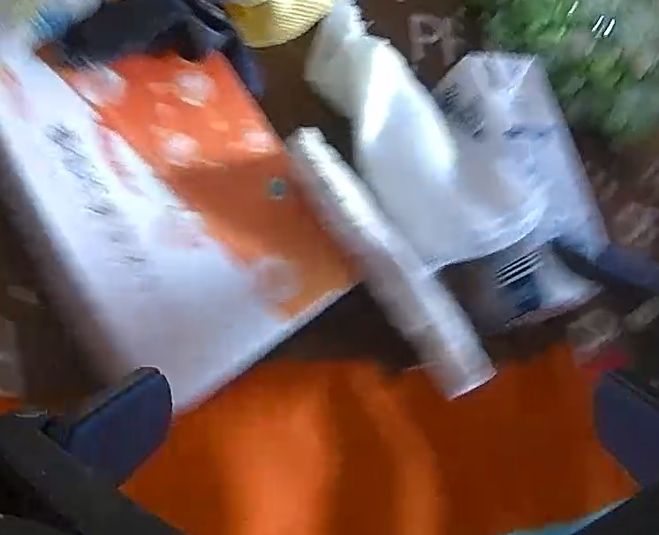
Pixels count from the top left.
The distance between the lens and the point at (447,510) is twenty-three centimetres.
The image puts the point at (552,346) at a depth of twenty-eight centimetres.
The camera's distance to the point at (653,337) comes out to eighteen centimetres.
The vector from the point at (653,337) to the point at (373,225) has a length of nine centimetres.
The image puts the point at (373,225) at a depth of twenty centimetres.
